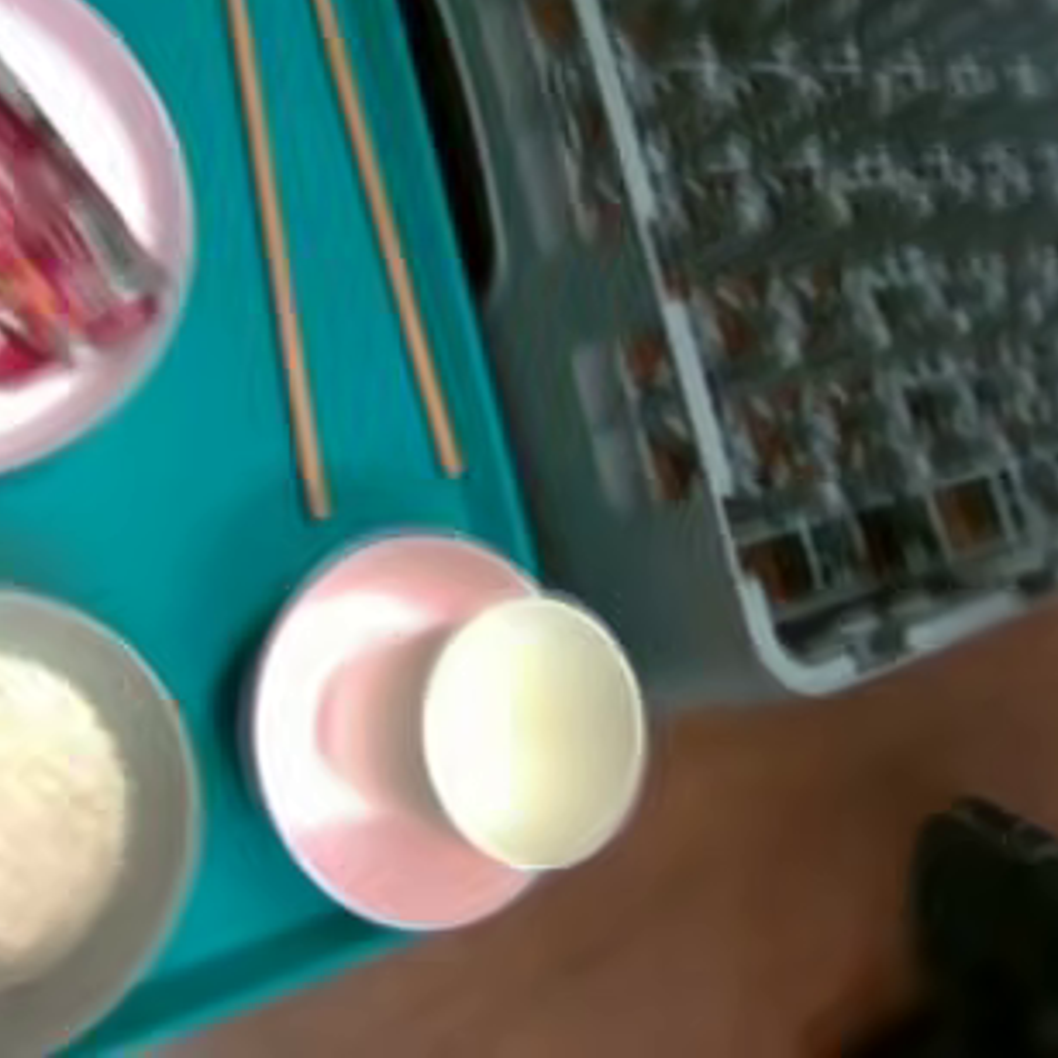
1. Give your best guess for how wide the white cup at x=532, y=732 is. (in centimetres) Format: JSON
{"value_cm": 7.1}
